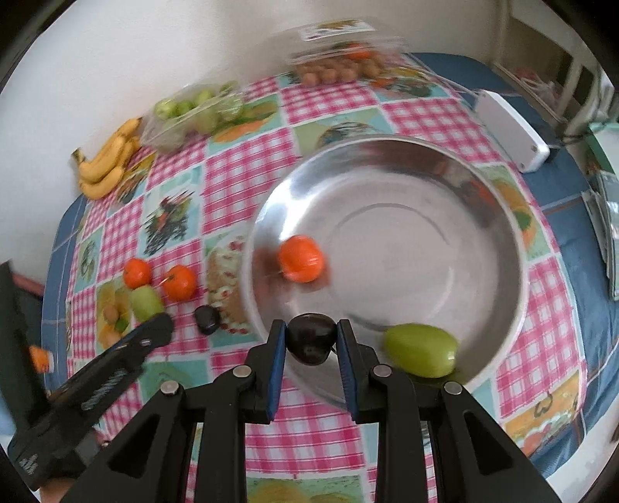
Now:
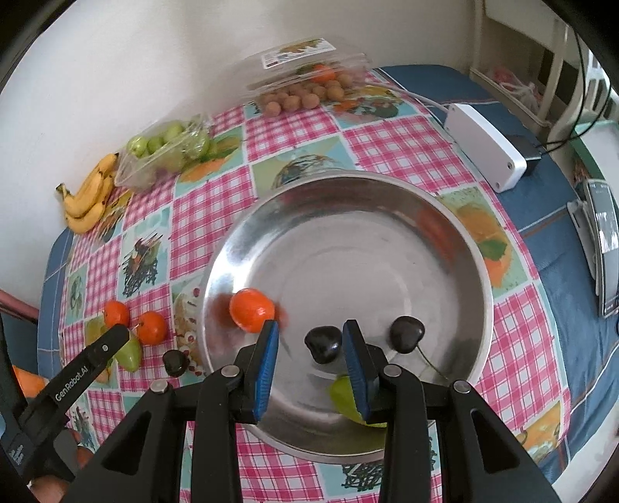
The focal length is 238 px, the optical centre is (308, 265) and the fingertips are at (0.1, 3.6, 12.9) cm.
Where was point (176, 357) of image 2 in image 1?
[209, 313]
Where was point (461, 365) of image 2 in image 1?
[501, 318]
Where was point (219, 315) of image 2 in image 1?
[266, 262]
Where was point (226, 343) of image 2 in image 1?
[270, 293]
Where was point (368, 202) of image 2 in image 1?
[411, 166]
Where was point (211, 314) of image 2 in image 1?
[257, 262]
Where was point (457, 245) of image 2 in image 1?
[494, 209]
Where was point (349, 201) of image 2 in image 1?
[394, 163]
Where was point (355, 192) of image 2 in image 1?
[400, 156]
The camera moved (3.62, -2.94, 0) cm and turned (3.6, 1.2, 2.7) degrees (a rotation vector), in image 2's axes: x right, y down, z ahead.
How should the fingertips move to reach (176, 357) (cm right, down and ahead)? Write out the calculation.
In image 1: (209, 313)
Lens distortion: too large to triangulate
Depth ≈ 18.6 cm
Right of the camera ≈ -12.3 cm
Down from the camera ≈ 8.6 cm
Offset = (right, down, depth) - fingertips = (-12.3, 8.6, 18.6) - (0.1, 3.6, 12.9) = (-12.4, 5.0, 5.7) cm
Between the fingers? no
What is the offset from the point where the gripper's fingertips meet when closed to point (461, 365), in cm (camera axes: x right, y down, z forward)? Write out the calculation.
In image 1: (501, 318)
Lens distortion: too large to triangulate
Depth ≈ 13.1 cm
Right of the camera ≈ 10.8 cm
Down from the camera ≈ 7.0 cm
Offset = (right, down, depth) - fingertips = (10.8, 7.0, 13.1) - (0.1, 3.6, 12.9) = (10.7, 3.4, 0.2) cm
Between the fingers? no
